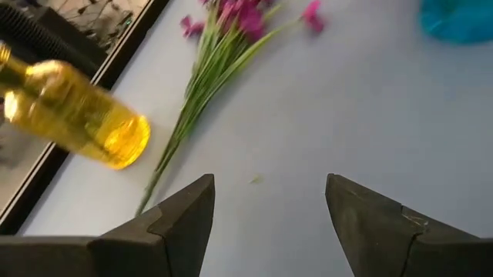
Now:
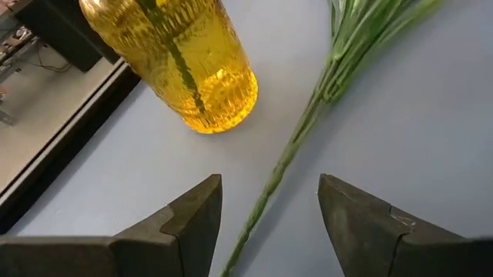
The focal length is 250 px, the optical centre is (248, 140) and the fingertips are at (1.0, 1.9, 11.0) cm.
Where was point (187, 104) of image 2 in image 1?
[97, 154]
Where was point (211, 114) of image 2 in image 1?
[117, 156]
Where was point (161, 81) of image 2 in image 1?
[77, 146]
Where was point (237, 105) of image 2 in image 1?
[133, 145]
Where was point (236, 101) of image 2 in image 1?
[131, 143]
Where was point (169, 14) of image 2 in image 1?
[63, 104]
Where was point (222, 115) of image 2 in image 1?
[125, 155]
